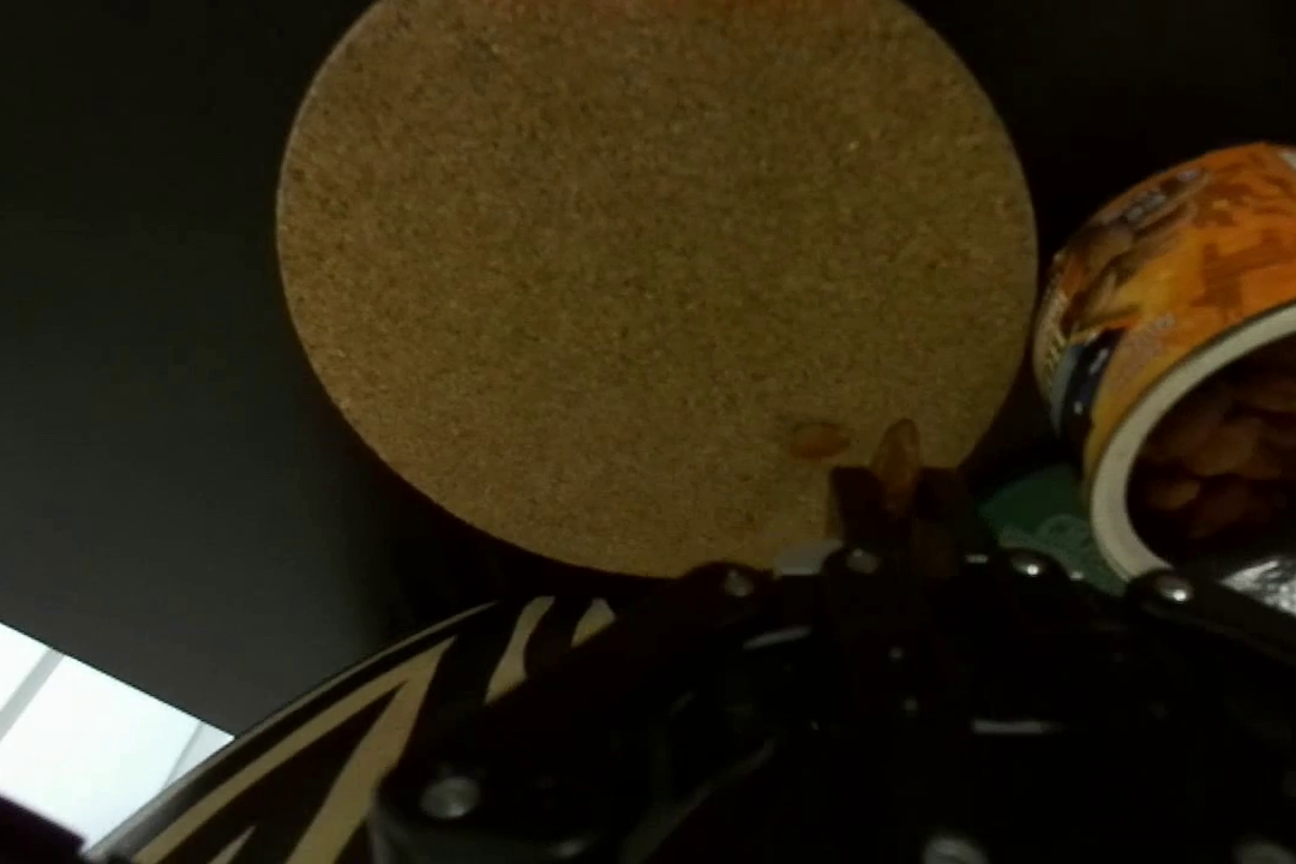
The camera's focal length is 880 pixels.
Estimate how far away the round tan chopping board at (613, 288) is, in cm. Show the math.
Physical size ≈ 17.6 cm
Edge pixels: (286, 288), (1032, 288)
Size in pixels = 1032 − 286 = 746 px
Distance from the camera = focal length × physical size / size in pixels = 880 × 17.6 / 746 = 20.8 cm
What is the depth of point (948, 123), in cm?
17.9
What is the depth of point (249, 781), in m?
0.192
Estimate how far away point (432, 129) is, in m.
0.184
